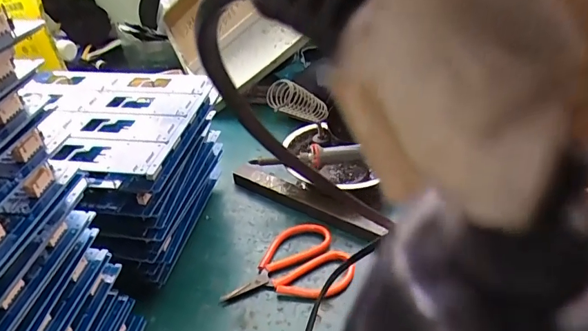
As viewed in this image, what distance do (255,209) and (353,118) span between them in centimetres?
14.4

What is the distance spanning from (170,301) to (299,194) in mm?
162

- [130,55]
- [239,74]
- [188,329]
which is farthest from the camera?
[130,55]

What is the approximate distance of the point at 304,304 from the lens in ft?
1.193

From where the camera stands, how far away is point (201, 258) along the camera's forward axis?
405 millimetres

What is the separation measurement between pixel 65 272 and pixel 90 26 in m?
0.632

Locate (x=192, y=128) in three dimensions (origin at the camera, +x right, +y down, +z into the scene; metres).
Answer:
(-0.093, -0.034, 0.396)

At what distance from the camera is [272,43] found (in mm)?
582

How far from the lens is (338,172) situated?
0.459 metres

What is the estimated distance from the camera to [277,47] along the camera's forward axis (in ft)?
1.909

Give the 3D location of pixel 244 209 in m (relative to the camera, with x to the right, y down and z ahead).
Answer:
(-0.052, 0.046, 0.455)

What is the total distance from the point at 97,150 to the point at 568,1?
2.039 ft

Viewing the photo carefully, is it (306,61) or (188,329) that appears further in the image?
(306,61)

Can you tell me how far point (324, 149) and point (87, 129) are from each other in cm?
21.9

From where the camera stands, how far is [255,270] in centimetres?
39.5

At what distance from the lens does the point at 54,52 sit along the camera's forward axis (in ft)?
2.002

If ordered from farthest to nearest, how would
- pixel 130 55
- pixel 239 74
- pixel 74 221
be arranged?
1. pixel 130 55
2. pixel 239 74
3. pixel 74 221

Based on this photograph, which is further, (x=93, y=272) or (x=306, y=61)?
(x=306, y=61)

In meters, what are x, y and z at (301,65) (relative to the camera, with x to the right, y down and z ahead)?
(0.011, -0.152, 0.652)

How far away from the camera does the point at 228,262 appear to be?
1.318 feet

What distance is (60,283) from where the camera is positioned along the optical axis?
0.845 feet

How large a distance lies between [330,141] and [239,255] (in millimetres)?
162
